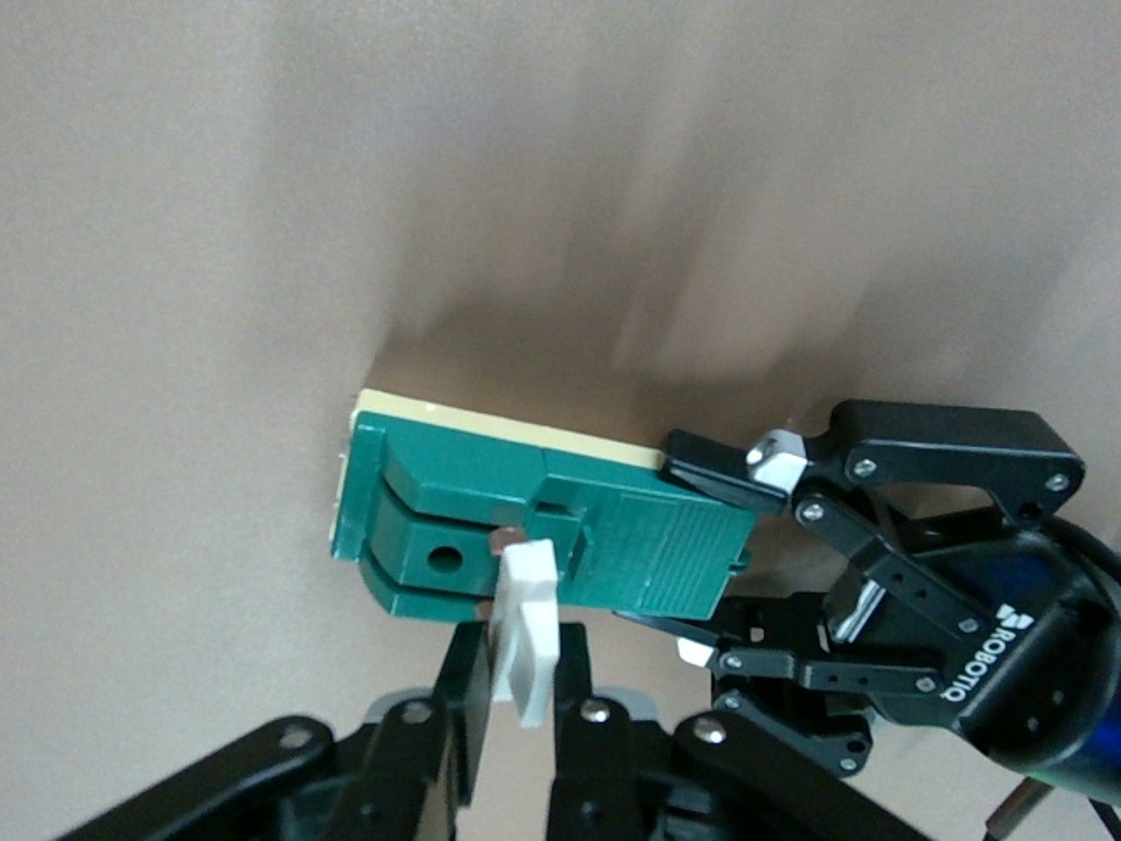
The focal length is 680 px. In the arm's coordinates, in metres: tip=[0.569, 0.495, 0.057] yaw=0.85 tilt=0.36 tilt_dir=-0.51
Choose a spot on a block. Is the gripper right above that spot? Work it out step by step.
Block: at (508, 517)
Spot straight below the gripper: (520, 670)
Error right in the picture ~ -0.001 m
Error up in the picture ~ 0.031 m
Picture right, in the arm's axes = (cos(yaw), sin(yaw)) = (cos(0.85), sin(0.85)) = (0.660, 0.751)
Picture up, in the arm's axes = (-sin(yaw), cos(yaw)) = (-0.751, 0.660)
Move = error right * picture right + error up * picture up = -0.001 * (0.660, 0.751) + 0.031 * (-0.751, 0.660) = (-0.024, 0.020) m
Goal = tip + move = (0.569, 0.495) + (-0.024, 0.020) = (0.545, 0.515) m
Distance to move = sqrt((-0.024)**2 + 0.020**2) = 0.031 m
Lined up (within 0.02 m)? 0.031 >= 0.02, so no
